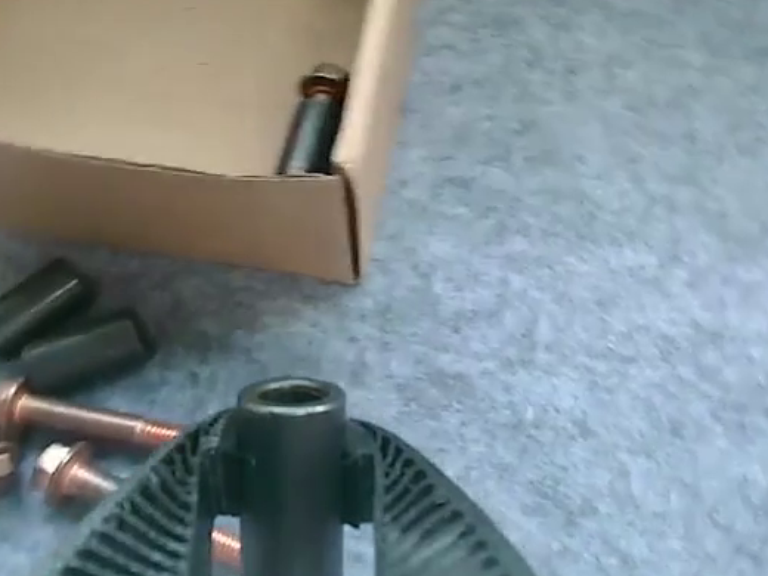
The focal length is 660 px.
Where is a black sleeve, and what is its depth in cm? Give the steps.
Location: (290, 489)
Endpoints: (222, 489), (341, 492)
Size in the image = sqrt((341 - 222)**2 + (492 - 489)**2) = 119 px
True size ~ 2.1 cm
Distance = focal length * true size / size in the image = 660 * 2.1 / 119 = 11.6 cm
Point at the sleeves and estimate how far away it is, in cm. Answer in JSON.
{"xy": [90, 355], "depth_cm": 20.6}
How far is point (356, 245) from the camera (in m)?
0.20
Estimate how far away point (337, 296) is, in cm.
22.1
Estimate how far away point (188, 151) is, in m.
0.25
